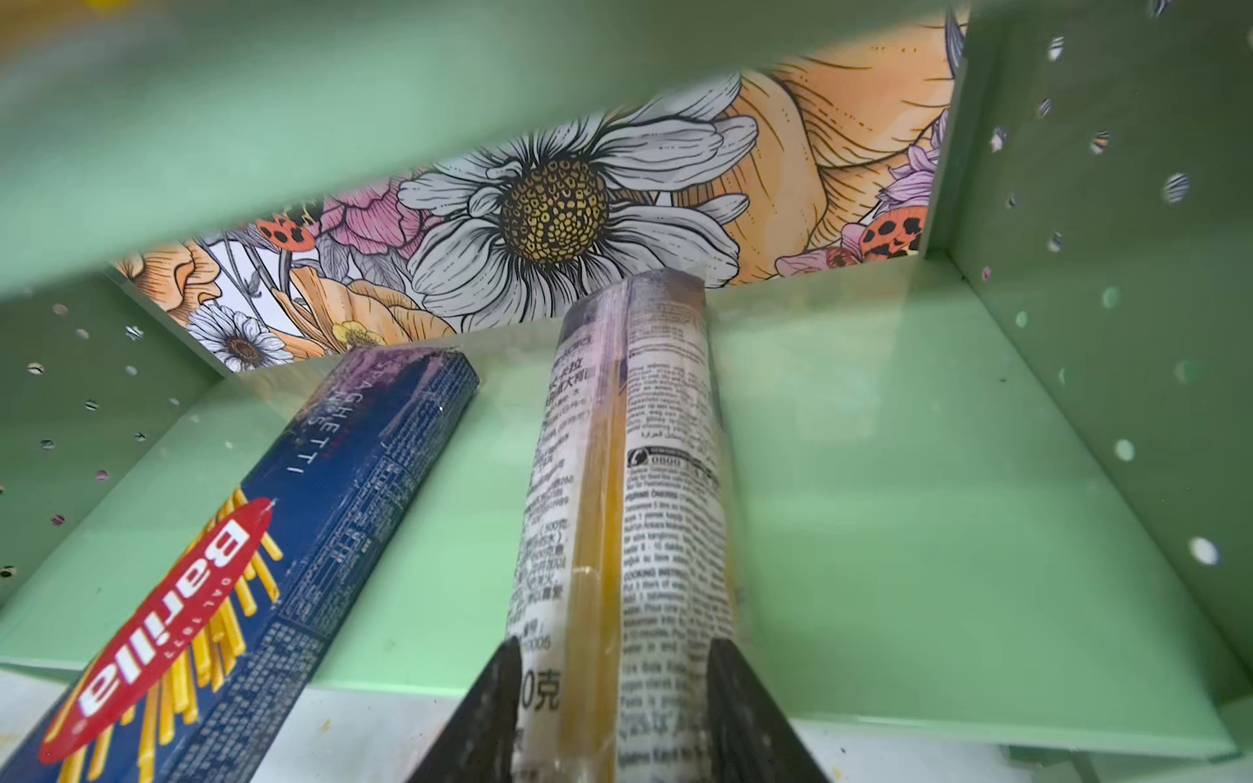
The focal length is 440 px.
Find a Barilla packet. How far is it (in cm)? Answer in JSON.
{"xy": [176, 708], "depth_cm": 13.3}
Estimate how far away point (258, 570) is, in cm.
16.0
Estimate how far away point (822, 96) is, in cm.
29.9
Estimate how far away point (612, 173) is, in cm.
34.6
